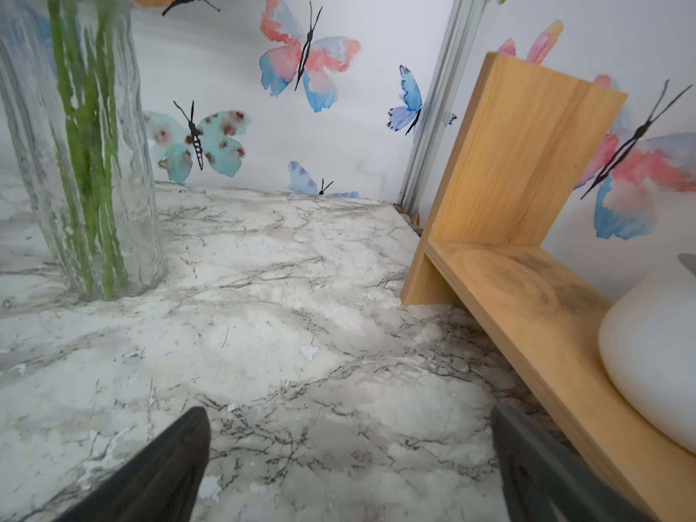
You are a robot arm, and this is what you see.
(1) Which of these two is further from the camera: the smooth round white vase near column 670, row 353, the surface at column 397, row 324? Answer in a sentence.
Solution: Of the smooth round white vase near column 670, row 353 and the surface at column 397, row 324, the one sitting further away is the surface at column 397, row 324.
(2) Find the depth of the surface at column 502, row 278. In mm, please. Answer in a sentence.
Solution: From the viewpoint of this photo, the surface at column 502, row 278 is 259mm away.
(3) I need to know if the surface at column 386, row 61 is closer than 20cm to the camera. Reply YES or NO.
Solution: NO
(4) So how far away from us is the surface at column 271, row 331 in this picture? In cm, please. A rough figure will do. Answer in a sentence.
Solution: The depth of the surface at column 271, row 331 is 26cm.
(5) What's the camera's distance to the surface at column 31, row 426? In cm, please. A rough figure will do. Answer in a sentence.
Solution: The distance from the camera to the surface at column 31, row 426 is 16cm.
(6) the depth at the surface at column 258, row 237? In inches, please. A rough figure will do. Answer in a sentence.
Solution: Measured from the camera, the surface at column 258, row 237 is 15in away.
